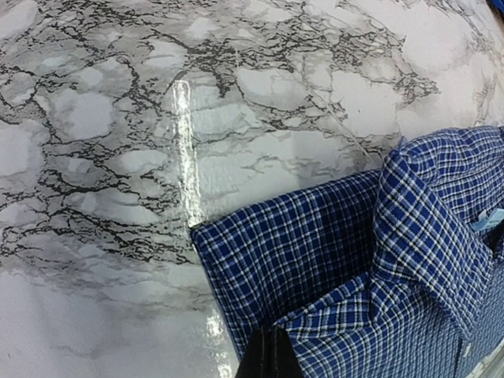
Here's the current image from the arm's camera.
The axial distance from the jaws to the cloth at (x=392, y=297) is 1.2 in.
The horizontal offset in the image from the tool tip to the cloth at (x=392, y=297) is 2.4 in right.
